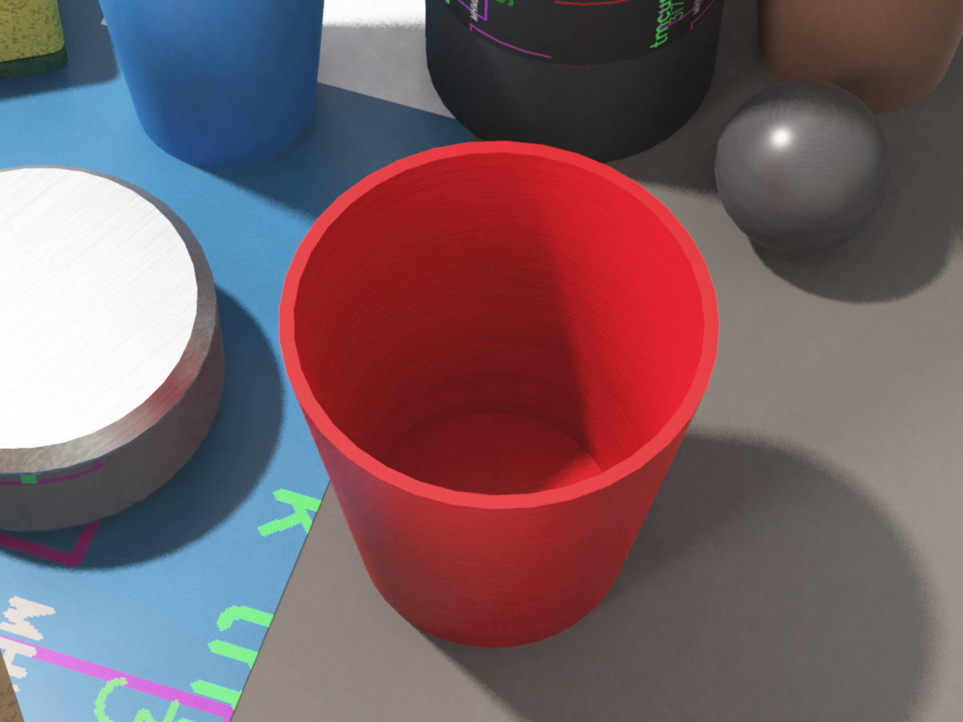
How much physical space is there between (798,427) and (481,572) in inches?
4.43

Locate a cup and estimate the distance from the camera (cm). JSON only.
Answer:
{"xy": [497, 378], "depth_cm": 60.1}

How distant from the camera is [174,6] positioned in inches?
23.21

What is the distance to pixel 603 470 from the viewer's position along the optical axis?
601 millimetres

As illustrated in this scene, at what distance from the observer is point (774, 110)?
613 mm

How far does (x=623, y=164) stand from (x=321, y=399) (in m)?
0.143

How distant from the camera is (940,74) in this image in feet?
2.176

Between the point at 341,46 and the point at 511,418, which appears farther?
the point at 341,46

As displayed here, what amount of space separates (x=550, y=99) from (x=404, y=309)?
86mm

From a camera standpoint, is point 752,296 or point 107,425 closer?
point 107,425

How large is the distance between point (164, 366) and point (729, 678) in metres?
0.145

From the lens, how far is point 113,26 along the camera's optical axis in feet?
2.021

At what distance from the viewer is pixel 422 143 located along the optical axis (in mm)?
657

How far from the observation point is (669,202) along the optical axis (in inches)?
25.54

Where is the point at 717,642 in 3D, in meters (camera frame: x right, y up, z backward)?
(0.053, -0.064, -0.583)

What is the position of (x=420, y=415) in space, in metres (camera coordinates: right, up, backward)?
(-0.014, -0.013, -0.602)

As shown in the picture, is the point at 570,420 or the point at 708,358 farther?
the point at 570,420

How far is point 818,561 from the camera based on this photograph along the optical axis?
59.4cm
